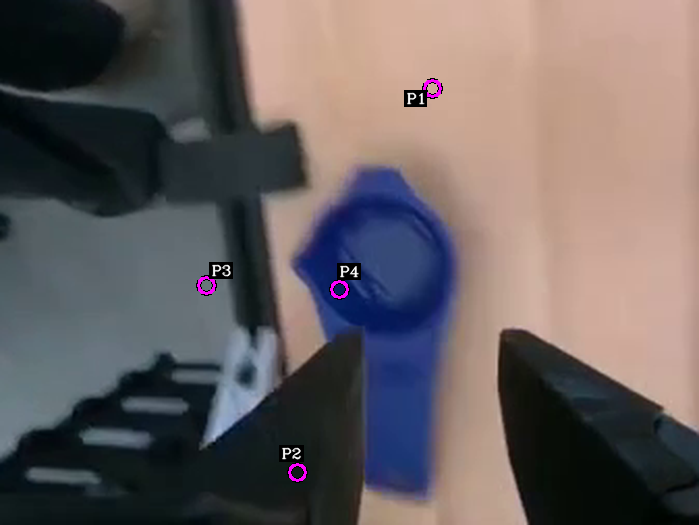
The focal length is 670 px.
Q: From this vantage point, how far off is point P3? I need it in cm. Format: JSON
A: {"value_cm": 126.1}
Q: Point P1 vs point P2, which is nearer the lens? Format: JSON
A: {"value": "point P2"}
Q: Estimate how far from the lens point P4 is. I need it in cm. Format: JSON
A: {"value_cm": 23.9}
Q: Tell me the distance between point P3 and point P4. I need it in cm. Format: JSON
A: {"value_cm": 105.5}
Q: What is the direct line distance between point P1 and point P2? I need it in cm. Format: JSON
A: {"value_cm": 18.4}
